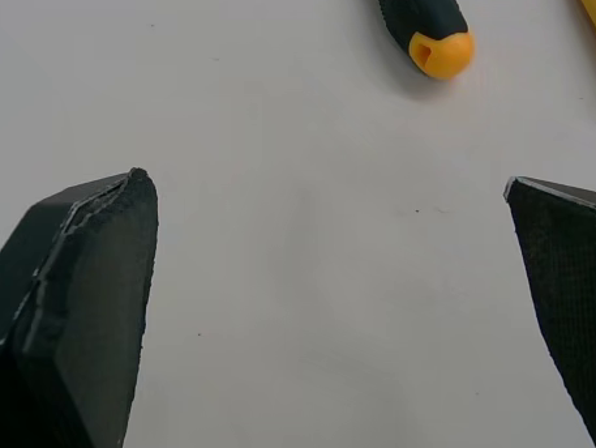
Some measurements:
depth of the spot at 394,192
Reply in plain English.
The camera sees the spot at 394,192 at a depth of 18.1 centimetres.
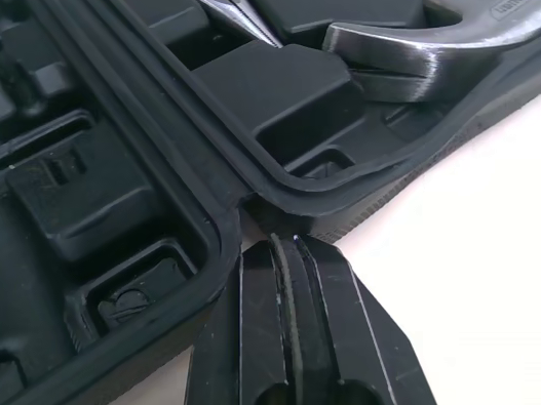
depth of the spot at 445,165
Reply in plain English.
The camera sees the spot at 445,165 at a depth of 13.0 centimetres.
